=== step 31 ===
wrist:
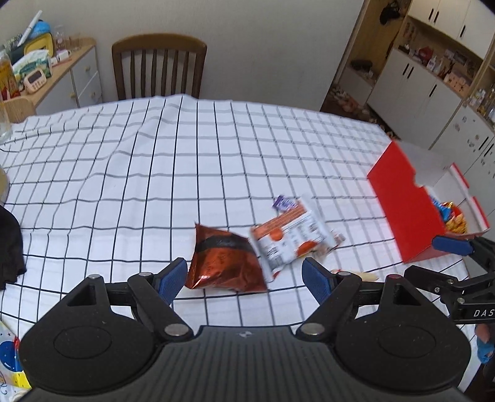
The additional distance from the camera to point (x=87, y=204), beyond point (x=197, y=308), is 3.9 cm.
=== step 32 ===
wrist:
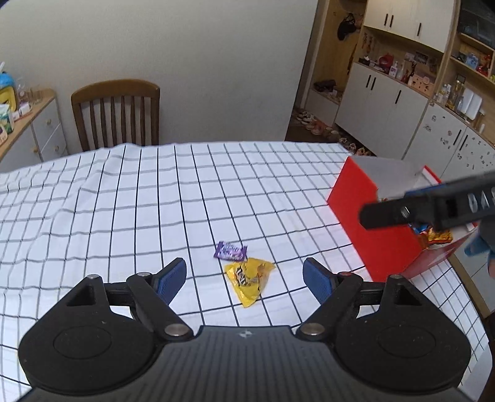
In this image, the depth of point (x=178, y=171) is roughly 41.7 cm.
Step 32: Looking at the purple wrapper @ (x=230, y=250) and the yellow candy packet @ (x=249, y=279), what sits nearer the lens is the yellow candy packet.
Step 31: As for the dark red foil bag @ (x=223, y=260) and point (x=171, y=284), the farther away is the dark red foil bag @ (x=223, y=260).
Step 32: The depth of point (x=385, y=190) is 43.8 cm.
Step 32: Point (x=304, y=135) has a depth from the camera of 239.7 cm.
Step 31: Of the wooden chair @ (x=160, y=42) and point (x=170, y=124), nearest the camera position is point (x=170, y=124).
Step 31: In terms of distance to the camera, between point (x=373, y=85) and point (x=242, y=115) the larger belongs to point (x=373, y=85).
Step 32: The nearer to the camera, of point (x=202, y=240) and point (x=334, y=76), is point (x=202, y=240).
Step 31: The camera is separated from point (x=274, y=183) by 36.3 cm.
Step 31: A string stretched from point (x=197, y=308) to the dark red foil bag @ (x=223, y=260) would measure 7.1 cm.
